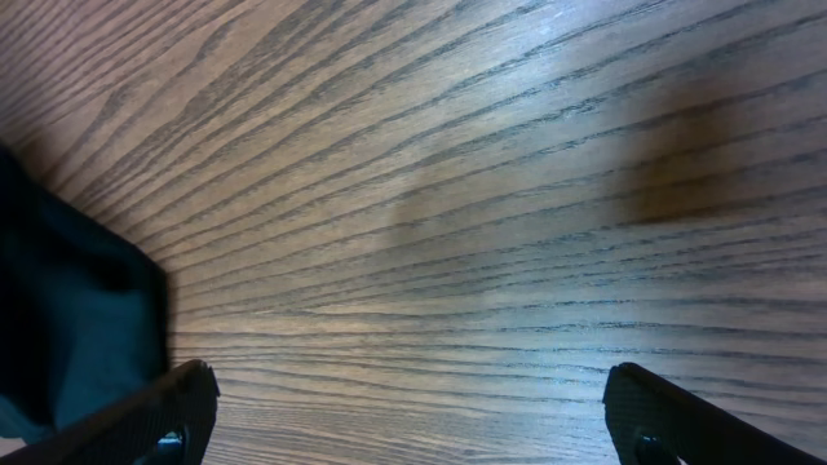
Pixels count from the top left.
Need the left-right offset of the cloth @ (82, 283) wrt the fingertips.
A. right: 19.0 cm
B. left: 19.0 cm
B

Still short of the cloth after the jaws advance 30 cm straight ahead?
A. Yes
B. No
B

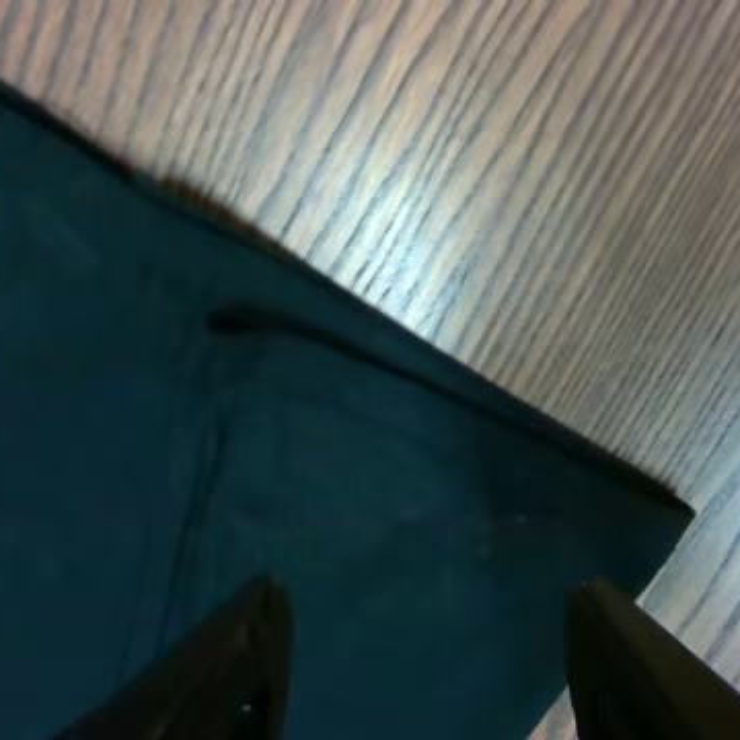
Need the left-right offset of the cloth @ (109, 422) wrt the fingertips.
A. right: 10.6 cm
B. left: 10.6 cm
B

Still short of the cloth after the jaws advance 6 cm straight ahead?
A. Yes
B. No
A

